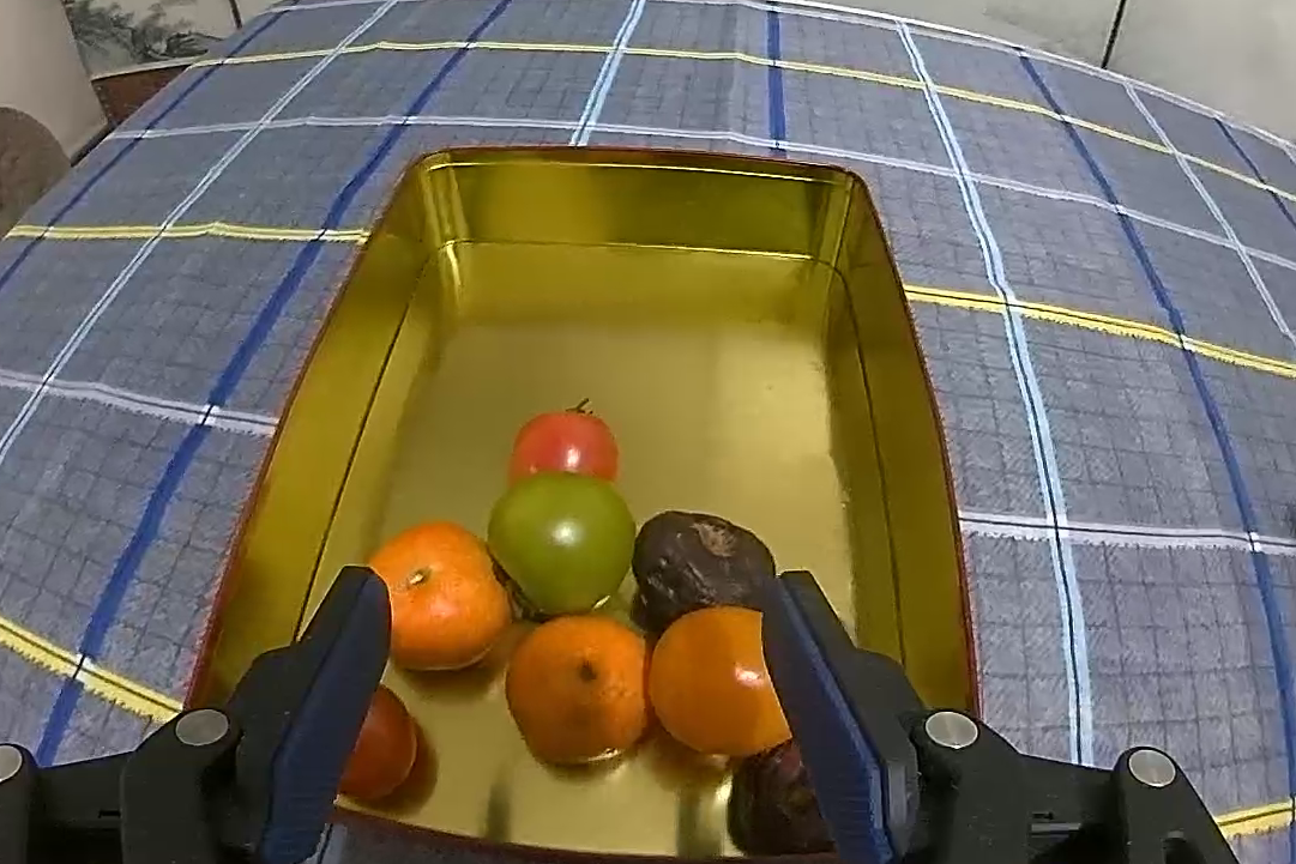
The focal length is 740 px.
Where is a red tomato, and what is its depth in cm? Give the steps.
Location: (565, 443)
Opposite edges: (513, 447), (617, 446)
Size in pixels = sqrt((617 - 513)^2 + (447 - 446)^2) = 104 px
Actual size: about 3.0 cm
Distance from the camera = focal length * actual size / size in pixels = 740 * 3.0 / 104 = 21.3 cm
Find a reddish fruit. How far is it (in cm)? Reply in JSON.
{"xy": [379, 743], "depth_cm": 15.7}
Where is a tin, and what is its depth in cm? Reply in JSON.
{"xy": [870, 249], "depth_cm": 24.4}
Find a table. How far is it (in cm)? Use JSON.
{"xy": [1110, 561], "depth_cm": 19.8}
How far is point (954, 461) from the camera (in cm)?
23.0
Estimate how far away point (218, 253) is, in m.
0.326
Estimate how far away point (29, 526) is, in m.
0.226
